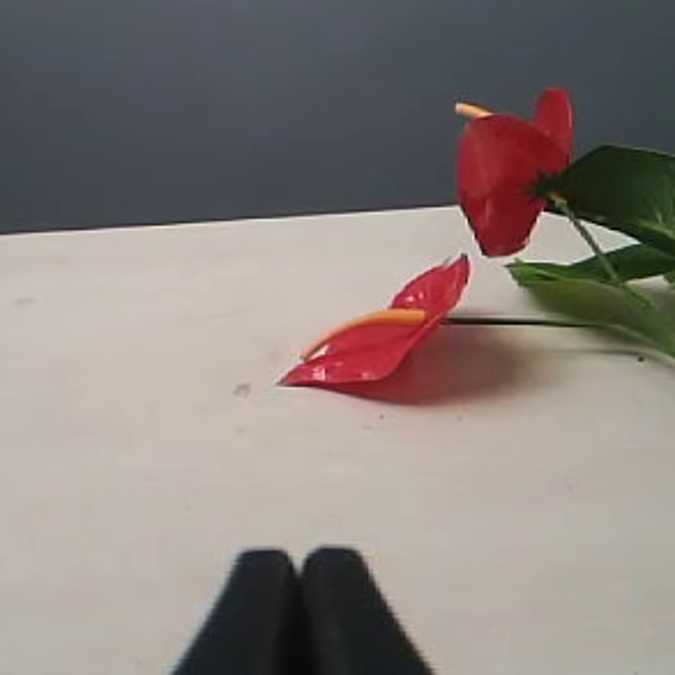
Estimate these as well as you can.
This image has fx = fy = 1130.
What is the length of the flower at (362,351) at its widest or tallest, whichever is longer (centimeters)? Roughly 8.8 cm.
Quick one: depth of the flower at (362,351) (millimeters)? Close to 529 mm.
